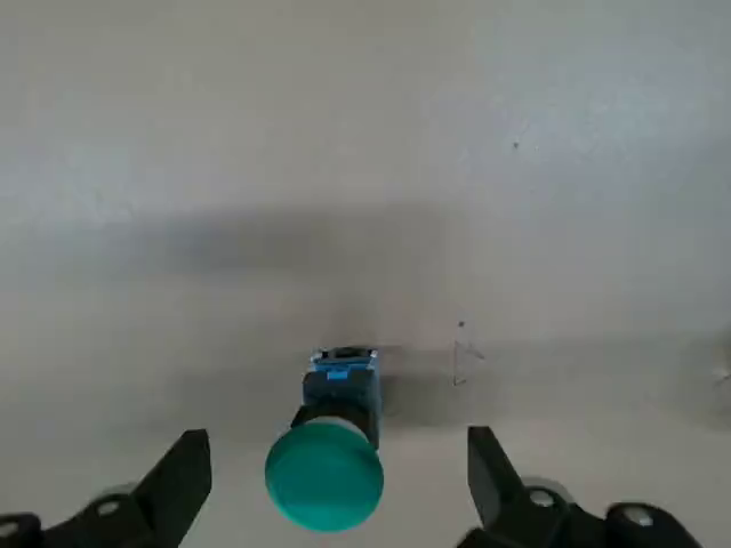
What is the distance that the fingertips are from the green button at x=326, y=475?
approx. 19 millimeters
